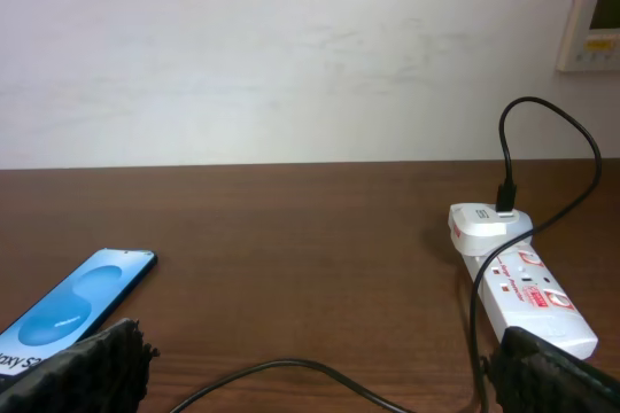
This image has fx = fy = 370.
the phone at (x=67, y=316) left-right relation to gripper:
left
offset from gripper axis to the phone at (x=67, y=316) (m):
left by 0.227; down by 0.153
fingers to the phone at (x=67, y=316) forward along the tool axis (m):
0.182
